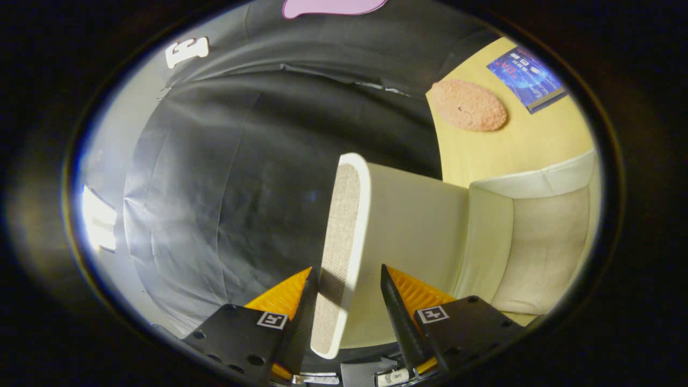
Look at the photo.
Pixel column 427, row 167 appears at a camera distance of 546 millimetres.
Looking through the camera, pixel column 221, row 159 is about 412 millimetres away.
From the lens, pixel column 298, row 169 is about 468 millimetres away.
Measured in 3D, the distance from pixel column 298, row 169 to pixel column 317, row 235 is 214 millimetres.
